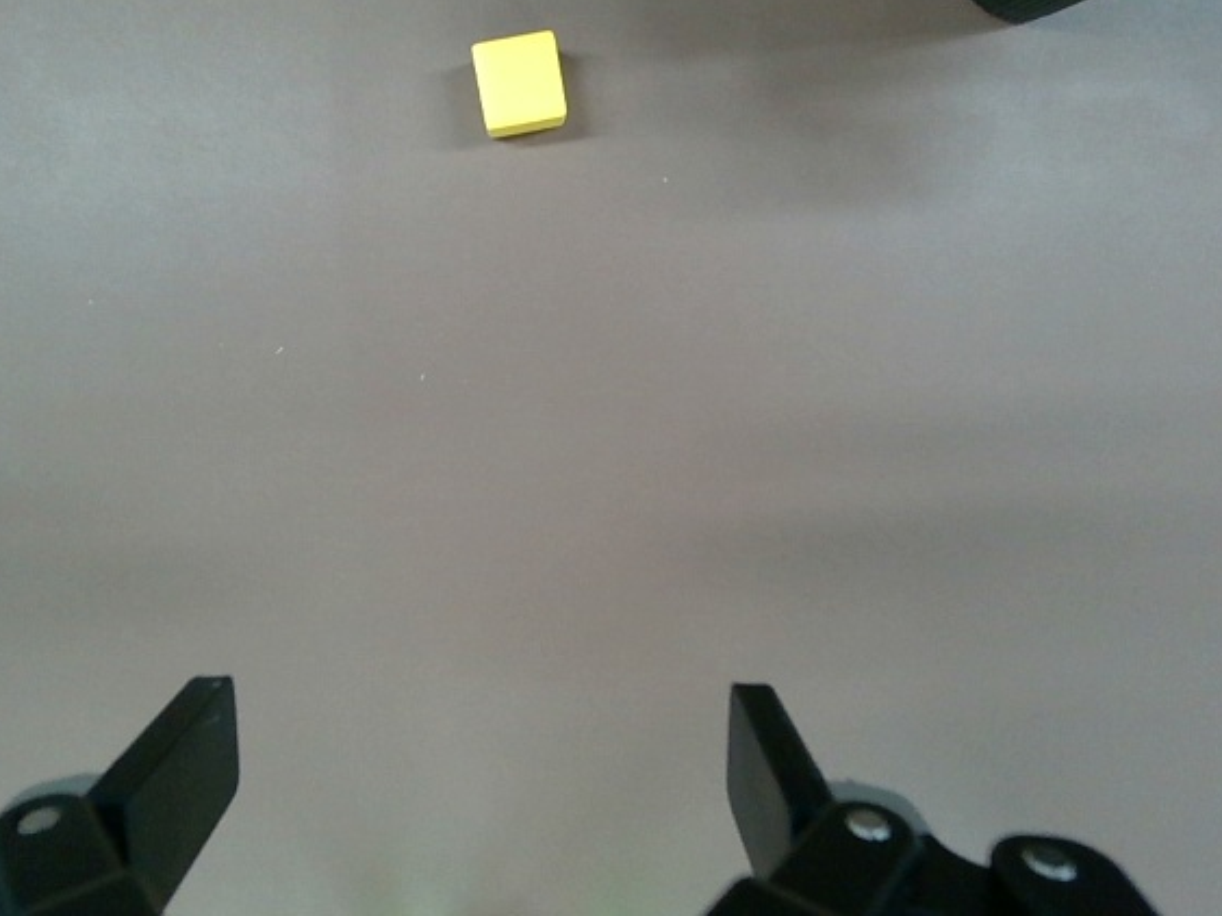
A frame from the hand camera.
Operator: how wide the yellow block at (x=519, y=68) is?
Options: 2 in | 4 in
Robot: 2 in
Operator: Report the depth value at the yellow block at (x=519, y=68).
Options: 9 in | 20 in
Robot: 20 in
